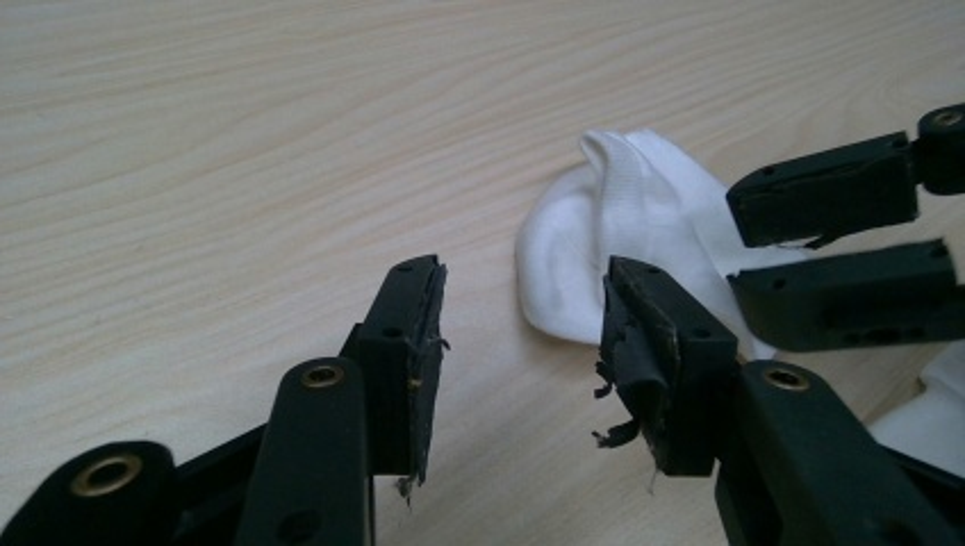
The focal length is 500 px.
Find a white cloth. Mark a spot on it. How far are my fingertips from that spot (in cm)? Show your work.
Where the fingertips would meet: at (524, 306), depth ≈ 11.4 cm
White cloth: at (633, 208), depth ≈ 16.6 cm
Forward = object depth - fingertip depth = 16.6 - 11.4 = 5.2 cm
Right of the fingertips ≈ 4.1 cm
Down from the fingertips ≈ -2.9 cm
Straight-line distance = √(forward² + right² + down²) = √(5.2² + 4.1² + (-2.9)²) = 7.2 cm
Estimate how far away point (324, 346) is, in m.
0.146
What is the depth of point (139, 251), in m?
0.157
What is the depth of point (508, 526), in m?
0.124
